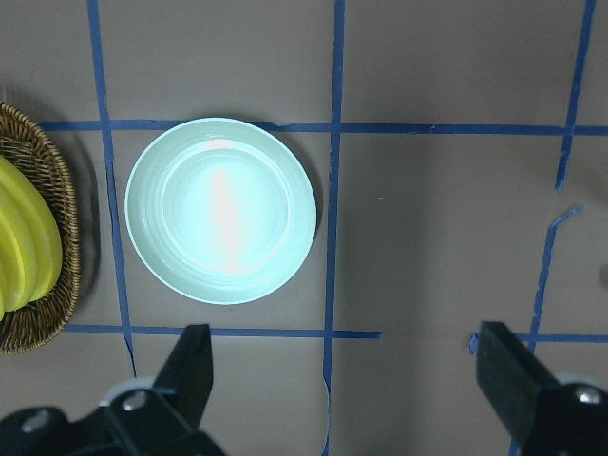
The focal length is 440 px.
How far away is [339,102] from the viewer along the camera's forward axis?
0.449 m

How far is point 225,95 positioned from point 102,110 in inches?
5.07

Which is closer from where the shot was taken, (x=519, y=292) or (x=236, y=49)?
(x=236, y=49)

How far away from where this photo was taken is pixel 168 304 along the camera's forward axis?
0.512m

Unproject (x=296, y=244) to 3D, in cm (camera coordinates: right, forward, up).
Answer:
(-1.6, 47.5, -1.9)

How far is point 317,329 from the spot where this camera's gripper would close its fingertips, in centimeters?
36.8

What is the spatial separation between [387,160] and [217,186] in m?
0.180

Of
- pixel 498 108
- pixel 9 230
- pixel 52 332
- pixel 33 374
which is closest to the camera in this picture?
pixel 9 230

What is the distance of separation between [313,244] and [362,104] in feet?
0.517

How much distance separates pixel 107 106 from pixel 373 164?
11.00 inches

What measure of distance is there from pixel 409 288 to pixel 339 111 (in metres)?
0.210

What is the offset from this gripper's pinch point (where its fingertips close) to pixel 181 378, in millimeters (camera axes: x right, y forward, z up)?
(-44, -47, 0)

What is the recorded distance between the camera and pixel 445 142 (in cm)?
45.7

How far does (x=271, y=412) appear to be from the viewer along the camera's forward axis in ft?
1.807

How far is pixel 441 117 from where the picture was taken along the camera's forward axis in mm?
451

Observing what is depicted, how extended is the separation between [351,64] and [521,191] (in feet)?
0.730

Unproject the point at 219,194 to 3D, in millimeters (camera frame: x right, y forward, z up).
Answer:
(-97, 470, 34)

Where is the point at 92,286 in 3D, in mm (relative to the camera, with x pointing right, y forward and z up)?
(-251, 508, -69)

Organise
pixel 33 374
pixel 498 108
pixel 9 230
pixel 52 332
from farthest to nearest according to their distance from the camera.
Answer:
pixel 33 374
pixel 52 332
pixel 498 108
pixel 9 230

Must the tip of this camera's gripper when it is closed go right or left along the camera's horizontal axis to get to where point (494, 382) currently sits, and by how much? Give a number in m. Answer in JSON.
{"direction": "right", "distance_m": 0.043}

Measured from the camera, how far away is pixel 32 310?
49.9 centimetres

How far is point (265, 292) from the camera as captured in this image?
1.593 feet

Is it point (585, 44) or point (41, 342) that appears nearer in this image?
point (585, 44)

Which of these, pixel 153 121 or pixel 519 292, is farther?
pixel 519 292

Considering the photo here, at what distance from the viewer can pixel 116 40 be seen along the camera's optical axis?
17.16 inches

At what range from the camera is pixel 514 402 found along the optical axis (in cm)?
11.9

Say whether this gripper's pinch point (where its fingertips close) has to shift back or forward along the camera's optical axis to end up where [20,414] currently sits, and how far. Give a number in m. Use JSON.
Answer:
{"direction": "back", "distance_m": 0.067}
